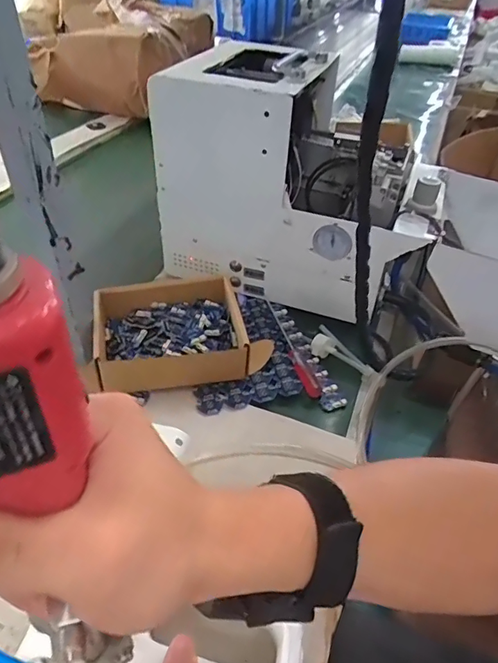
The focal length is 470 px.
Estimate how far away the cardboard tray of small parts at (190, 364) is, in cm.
56.0
